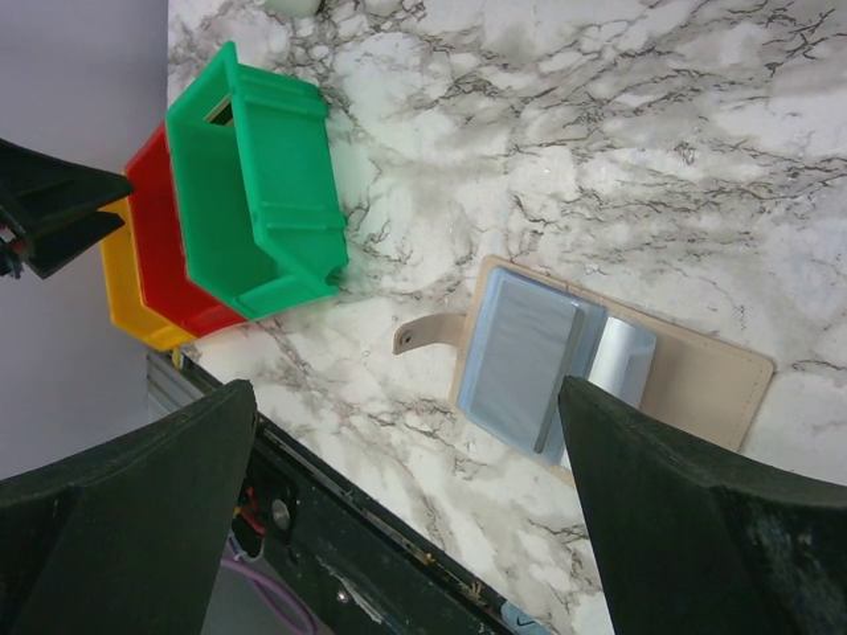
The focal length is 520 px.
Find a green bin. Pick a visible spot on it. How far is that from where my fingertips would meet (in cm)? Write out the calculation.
Where the fingertips would meet: at (405, 389), depth ≈ 14.9 cm
Green bin: at (262, 221), depth ≈ 34.3 cm
Ahead = object depth - fingertip depth = 34.3 - 14.9 = 19.4 cm
Right of the fingertips ≈ -10.3 cm
Down from the fingertips ≈ -8.5 cm
Straight-line distance = √(ahead² + right² + down²) = √(19.4² + (-10.3)² + (-8.5)²) = 23.6 cm
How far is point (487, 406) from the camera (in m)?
0.310
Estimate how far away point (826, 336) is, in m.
0.203
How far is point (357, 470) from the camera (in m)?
0.425
